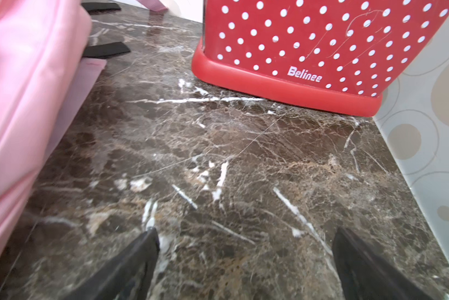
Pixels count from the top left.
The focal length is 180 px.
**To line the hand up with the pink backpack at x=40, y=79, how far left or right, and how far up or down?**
left: 14.0 centimeters, up: 6.3 centimeters

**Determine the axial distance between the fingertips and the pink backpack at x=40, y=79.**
roughly 6.3 centimeters

